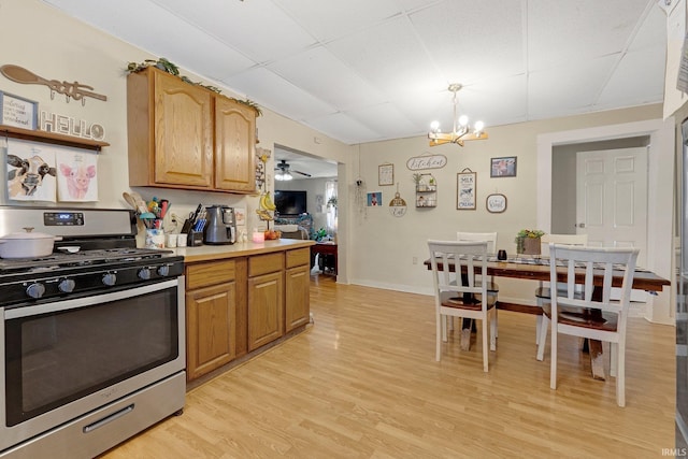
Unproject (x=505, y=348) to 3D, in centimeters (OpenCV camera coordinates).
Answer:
(141, 104, 271)

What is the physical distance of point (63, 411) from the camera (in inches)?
52.4

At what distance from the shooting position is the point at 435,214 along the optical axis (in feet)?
15.1

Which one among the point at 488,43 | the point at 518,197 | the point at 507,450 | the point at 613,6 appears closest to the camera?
the point at 507,450

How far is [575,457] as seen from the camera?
1.47 m

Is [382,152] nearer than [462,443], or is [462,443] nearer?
[462,443]

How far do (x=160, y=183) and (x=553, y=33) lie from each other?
288 centimetres

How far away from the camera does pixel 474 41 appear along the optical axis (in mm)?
2209

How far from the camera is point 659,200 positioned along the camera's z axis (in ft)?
11.0

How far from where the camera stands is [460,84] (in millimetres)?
2914

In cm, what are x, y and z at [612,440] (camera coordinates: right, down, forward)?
(137, 108, 159)

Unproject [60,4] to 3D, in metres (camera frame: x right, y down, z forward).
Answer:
(-1.68, -1.33, 1.84)

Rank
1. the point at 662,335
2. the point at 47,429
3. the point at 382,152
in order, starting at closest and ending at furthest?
1. the point at 47,429
2. the point at 662,335
3. the point at 382,152

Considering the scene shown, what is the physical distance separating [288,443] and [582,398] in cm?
182

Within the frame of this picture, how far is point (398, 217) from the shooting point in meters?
4.91

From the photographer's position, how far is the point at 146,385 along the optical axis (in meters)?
1.63

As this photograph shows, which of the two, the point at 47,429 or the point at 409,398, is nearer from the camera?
the point at 47,429

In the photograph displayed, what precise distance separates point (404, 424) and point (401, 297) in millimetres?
2796

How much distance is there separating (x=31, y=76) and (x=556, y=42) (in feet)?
11.0

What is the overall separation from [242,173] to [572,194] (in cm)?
475

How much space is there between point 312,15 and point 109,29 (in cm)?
137

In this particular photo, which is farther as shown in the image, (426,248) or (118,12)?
(426,248)

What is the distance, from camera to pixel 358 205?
527 centimetres
